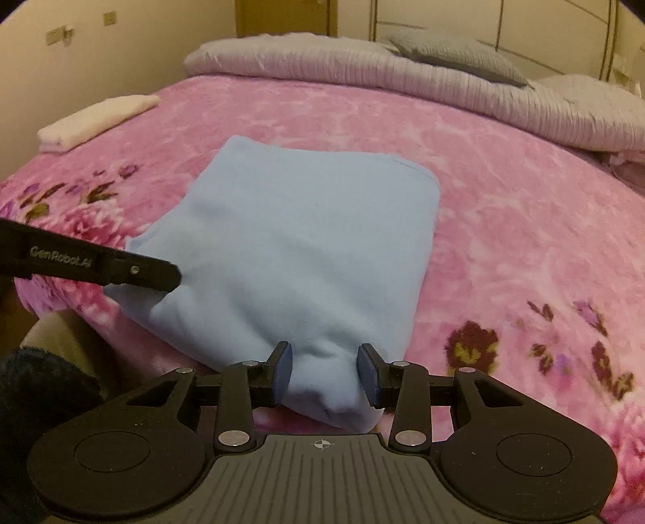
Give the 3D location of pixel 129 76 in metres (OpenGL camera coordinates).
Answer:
(-1.107, 1.159, -1.151)

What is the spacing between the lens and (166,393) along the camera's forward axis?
0.076m

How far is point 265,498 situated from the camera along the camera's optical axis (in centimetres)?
4.1

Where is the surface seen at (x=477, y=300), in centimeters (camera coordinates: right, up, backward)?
(13.7, -1.8, -24.6)

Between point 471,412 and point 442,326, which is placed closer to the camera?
point 471,412

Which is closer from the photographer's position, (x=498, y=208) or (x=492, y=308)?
(x=492, y=308)

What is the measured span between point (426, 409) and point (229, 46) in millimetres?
1171

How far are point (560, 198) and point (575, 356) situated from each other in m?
0.327

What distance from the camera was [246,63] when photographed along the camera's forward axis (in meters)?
0.779

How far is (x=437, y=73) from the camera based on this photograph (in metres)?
0.616

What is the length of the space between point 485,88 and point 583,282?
2.009 feet

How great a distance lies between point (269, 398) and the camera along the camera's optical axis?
0.298 ft

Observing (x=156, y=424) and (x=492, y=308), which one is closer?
(x=156, y=424)

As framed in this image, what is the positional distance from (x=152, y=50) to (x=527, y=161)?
76.69 inches

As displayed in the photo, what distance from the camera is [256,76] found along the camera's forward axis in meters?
0.804

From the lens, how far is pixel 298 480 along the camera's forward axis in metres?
0.046

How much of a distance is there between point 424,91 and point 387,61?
13.3 cm

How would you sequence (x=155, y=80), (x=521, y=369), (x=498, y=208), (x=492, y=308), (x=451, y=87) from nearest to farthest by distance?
(x=521, y=369)
(x=492, y=308)
(x=498, y=208)
(x=451, y=87)
(x=155, y=80)

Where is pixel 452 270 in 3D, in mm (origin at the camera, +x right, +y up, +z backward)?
(125, 9, -275)

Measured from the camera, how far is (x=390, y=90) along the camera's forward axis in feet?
2.268

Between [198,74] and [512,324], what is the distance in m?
1.232

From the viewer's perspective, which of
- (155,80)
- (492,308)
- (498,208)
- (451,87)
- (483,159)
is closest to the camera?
(492,308)

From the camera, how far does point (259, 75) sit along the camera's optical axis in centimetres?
80.0
